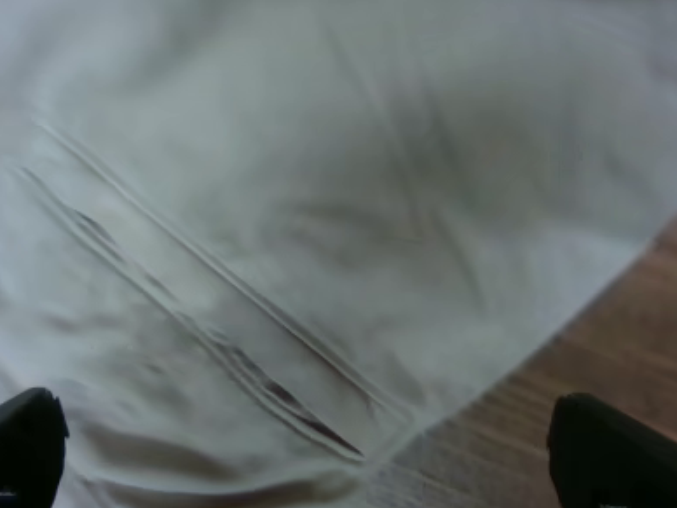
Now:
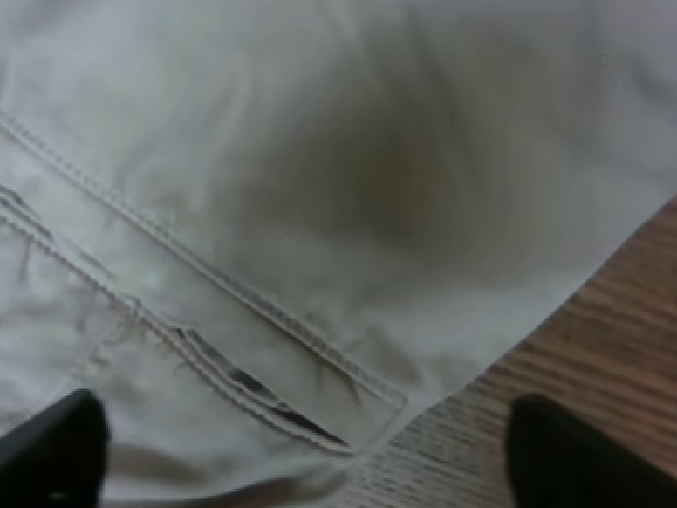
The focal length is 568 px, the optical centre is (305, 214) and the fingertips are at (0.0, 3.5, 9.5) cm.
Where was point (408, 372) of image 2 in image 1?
[414, 393]
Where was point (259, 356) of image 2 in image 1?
[291, 371]
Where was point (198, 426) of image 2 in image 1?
[233, 430]
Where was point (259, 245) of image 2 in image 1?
[298, 279]
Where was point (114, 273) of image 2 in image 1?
[173, 294]
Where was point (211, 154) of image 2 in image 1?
[265, 202]
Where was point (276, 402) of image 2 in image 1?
[302, 411]
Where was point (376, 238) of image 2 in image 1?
[393, 277]
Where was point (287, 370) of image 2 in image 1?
[313, 385]
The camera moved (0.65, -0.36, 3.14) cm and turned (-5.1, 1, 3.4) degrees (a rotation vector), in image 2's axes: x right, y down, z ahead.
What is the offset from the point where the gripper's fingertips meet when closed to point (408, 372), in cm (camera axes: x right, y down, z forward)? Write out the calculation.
Match in image 1: (414, 393)
Lens distortion: small
Without the rotation = (414, 393) rotated by (5.1, -1, -3.4) degrees = (410, 332)
Disparity in y = 332 - 372 = -40 px
Pixels from centre = 332 - 214 = 118 px
Depth = (focal length · move down - pixels from centre · move ahead) / disparity = (568 · (-0.36) - 118 · 3.14) / (-40) = (-204.48 - 370.52) / (-40) = -575 / (-40) = 14.4 cm
Right of the camera = (x - centre x) · depth / focal length = (408 - 305) · 14.4 / 568 = 2.6 cm
Down from the camera = (y - centre y) · depth / focal length = (372 - 214) · 14.4 / 568 = 4.0 cm
Offset = (right, down, depth) - fingertips = (2.6, 4.0, 14.4) - (0.0, 3.5, 9.5) = (2.6, 0.5, 4.9) cm
If I closed now, would that point be between the fingertips? no
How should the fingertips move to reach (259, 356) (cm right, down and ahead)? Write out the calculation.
Match in image 1: (291, 371)
Lens distortion: small
Without the rotation = (291, 371) rotated by (5.1, -1, -3.4) degrees = (289, 319)
Disparity in y = 319 - 356 = -37 px
Pixels from centre = 319 - 214 = 105 px
Depth = (focal length · move down - pixels from centre · move ahead) / disparity = (568 · (-0.36) - 105 · 3.14) / (-37) = (-204.48 - 329.7) / (-37) = -534.18 / (-37) = 14.4 cm
Right of the camera = (x - centre x) · depth / focal length = (259 - 305) · 14.4 / 568 = -1.2 cm
Down from the camera = (y - centre y) · depth / focal length = (356 - 214) · 14.4 / 568 = 3.6 cm
Offset = (right, down, depth) - fingertips = (-1.2, 3.6, 14.4) - (0.0, 3.5, 9.5) = (-1.2, 0.1, 4.9) cm
If I closed now, would that point be between the fingertips? no
